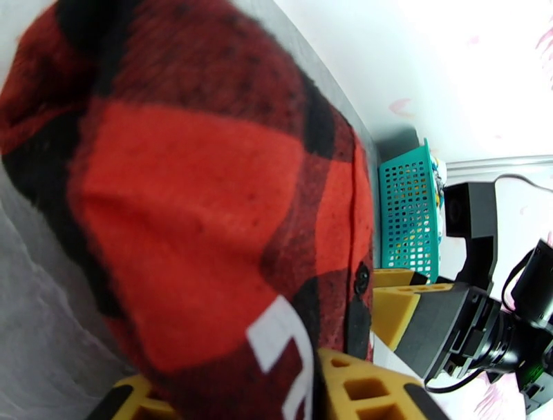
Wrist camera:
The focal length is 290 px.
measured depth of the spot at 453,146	523 mm
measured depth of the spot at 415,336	138 mm
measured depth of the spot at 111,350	82 mm
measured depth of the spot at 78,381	67 mm
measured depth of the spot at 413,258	429 mm
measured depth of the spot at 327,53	299 mm
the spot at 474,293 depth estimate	138 mm
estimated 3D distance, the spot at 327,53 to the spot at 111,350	347 mm
